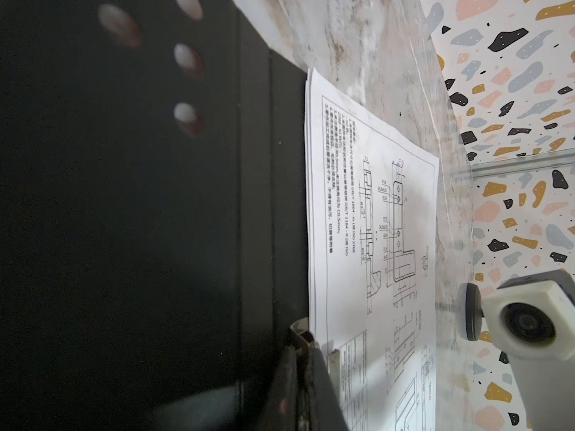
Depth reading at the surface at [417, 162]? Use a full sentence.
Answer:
The estimated depth of the surface at [417, 162] from the camera is 23.3 centimetres.
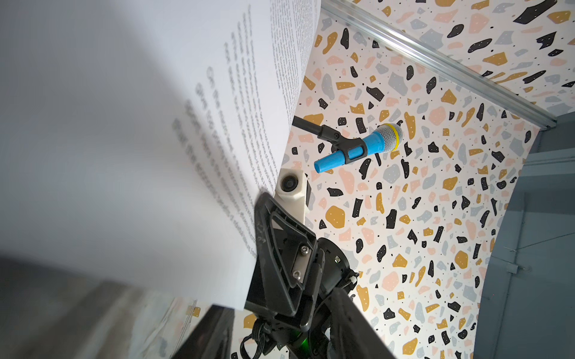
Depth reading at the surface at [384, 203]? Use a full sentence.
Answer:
The estimated depth of the surface at [384, 203] from the camera is 60.3 centimetres.
